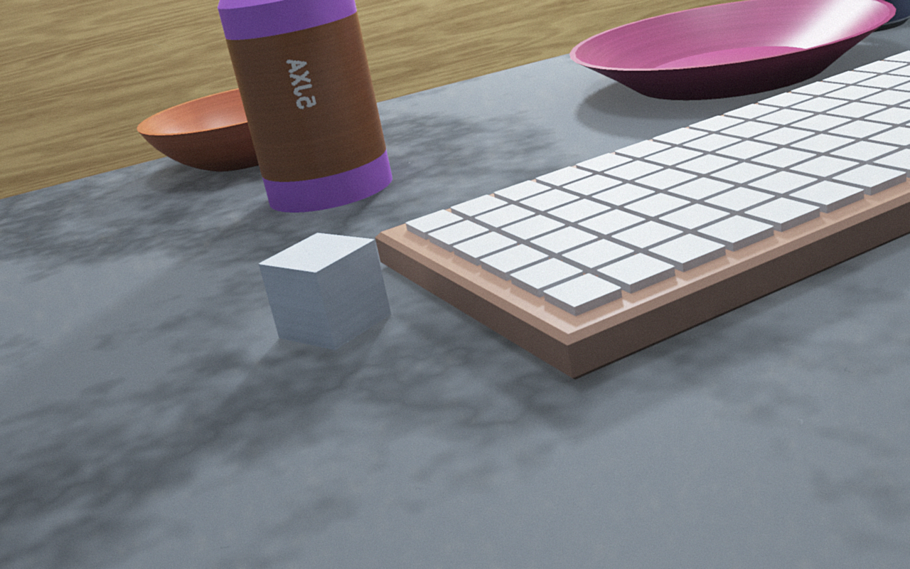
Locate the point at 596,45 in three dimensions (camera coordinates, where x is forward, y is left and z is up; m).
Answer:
(0.599, -0.083, 0.141)

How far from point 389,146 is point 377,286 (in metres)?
0.232

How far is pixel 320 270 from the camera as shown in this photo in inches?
12.44

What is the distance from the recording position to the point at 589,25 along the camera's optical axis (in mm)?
1054

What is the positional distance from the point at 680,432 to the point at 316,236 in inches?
6.01

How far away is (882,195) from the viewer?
32.3 centimetres

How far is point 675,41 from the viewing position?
2.029 ft

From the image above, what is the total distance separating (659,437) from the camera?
0.804ft

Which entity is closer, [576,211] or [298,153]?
[576,211]

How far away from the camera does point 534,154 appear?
0.489 m

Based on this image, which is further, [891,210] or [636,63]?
[636,63]

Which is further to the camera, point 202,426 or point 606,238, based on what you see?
point 606,238

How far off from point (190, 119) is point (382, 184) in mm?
191

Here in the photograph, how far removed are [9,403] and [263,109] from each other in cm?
18.0

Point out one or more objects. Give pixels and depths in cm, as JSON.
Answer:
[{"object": "block", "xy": [325, 289], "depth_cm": 31.9}]

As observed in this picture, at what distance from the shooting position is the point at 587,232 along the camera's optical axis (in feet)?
1.108

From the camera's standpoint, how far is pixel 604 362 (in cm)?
27.9

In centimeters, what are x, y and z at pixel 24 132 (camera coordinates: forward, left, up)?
(90.2, 38.1, 13.4)
